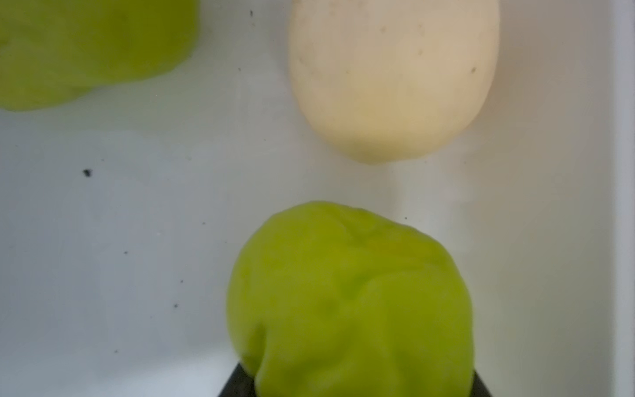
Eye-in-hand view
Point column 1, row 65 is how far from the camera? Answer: Roughly 94 mm from the viewpoint.
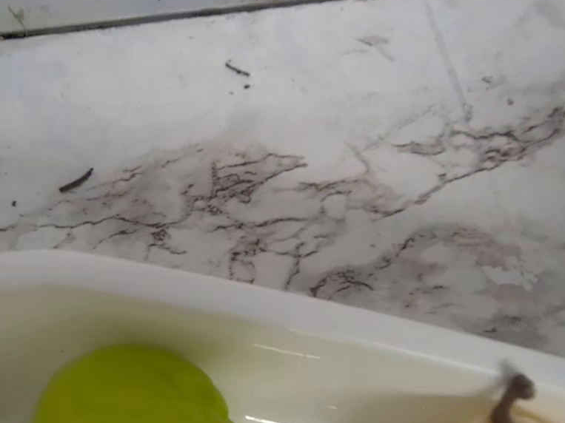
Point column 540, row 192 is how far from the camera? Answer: Roughly 240 mm from the viewpoint.
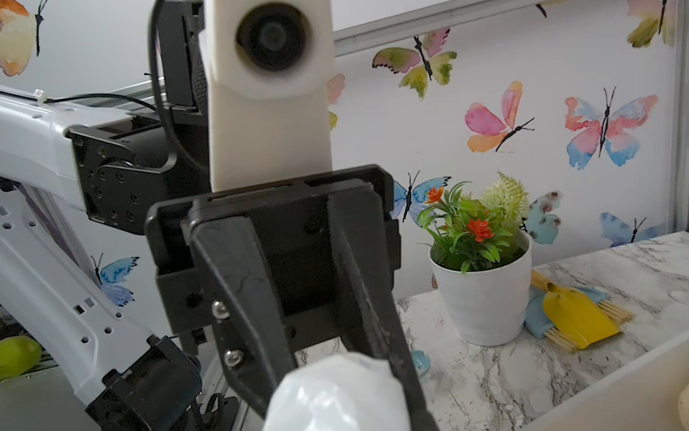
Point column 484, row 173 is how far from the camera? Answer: Roughly 622 mm from the viewpoint.
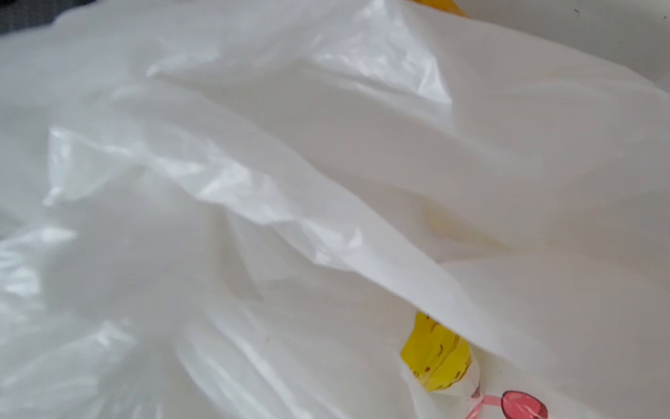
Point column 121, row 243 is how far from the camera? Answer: Roughly 71 mm from the viewpoint.
